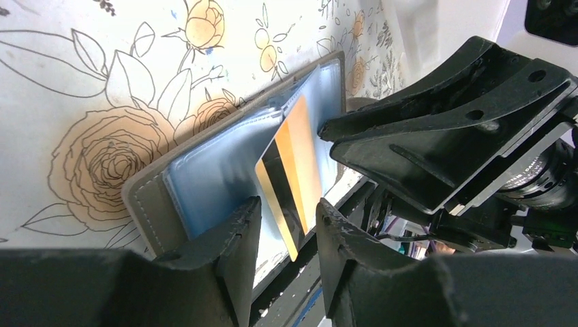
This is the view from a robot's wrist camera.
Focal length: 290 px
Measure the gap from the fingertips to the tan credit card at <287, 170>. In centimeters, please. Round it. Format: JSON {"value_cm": 2}
